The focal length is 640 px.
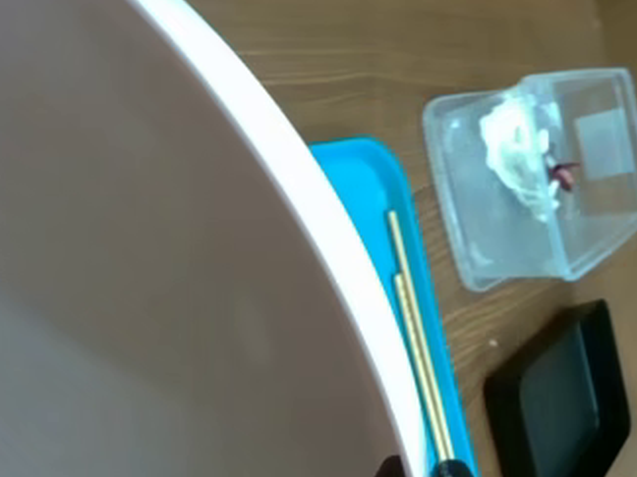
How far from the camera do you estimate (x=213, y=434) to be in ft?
0.41

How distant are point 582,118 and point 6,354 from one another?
2.542 ft

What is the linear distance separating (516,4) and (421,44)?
24.5 centimetres

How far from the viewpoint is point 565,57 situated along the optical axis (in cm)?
86.6

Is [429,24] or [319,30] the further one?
[429,24]

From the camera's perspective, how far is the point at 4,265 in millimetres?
136

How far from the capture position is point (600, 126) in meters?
0.77

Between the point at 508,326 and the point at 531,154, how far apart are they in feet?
0.61

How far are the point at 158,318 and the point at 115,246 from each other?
0.050 ft

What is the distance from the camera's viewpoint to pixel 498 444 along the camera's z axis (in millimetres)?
600

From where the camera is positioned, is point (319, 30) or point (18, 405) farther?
point (319, 30)

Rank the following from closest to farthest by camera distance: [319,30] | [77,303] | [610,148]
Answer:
1. [77,303]
2. [319,30]
3. [610,148]

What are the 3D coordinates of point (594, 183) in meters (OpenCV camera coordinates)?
(0.359, -0.073, 0.791)

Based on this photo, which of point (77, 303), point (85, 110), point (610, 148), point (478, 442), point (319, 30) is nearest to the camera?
point (85, 110)

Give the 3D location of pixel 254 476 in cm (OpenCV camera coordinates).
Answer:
(-1.2, 4.5, 12.1)

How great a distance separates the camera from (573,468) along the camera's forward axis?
0.71 meters

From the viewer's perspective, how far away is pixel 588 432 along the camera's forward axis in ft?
2.49

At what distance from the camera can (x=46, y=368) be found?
0.465ft

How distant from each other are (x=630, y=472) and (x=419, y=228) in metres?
0.61

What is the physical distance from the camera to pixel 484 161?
653 millimetres

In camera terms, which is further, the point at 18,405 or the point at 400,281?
the point at 400,281

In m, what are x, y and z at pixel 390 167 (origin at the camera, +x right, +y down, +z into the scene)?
(0.059, -0.057, 0.518)

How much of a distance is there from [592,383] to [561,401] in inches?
3.78
